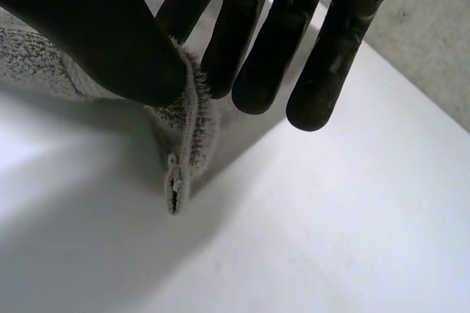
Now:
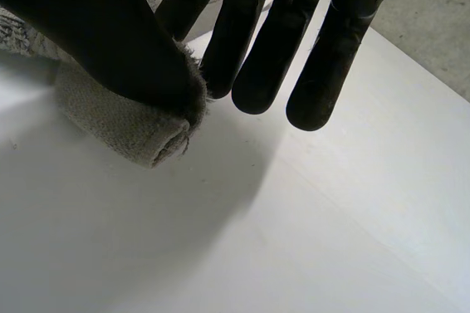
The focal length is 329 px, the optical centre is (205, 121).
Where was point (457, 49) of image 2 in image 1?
out of view
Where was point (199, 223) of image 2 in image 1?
out of view
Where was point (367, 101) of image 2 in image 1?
[412, 199]
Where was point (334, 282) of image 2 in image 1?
out of view
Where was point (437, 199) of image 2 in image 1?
out of view
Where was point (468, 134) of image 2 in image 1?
out of view
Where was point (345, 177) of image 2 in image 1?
[382, 295]
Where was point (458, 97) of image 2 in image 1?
out of view
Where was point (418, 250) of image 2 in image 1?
out of view
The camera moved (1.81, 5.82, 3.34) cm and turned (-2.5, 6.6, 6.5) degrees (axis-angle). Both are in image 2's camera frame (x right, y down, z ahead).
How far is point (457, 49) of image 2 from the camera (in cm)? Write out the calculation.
Same point in image 1: out of view, so can't triangulate
Depth by eye ≈ 56.7 cm
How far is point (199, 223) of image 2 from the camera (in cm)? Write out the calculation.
Same point in image 1: out of view, so can't triangulate
Depth by eye ≈ 12.4 cm
